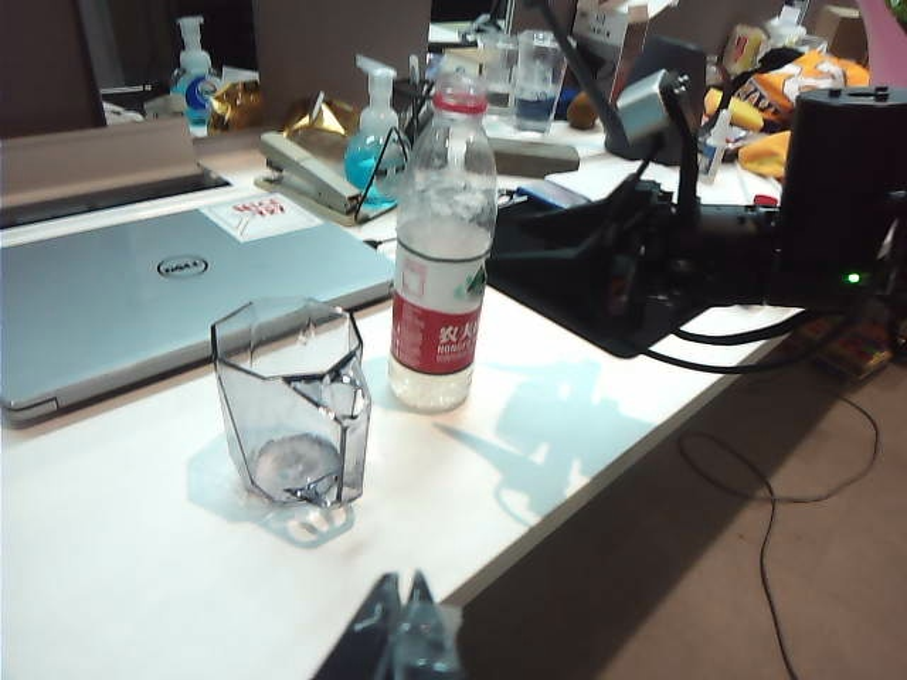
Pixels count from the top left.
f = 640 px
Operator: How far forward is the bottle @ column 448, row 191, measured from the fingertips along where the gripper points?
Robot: Still 0.30 m.
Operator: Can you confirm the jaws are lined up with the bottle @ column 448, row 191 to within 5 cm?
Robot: yep
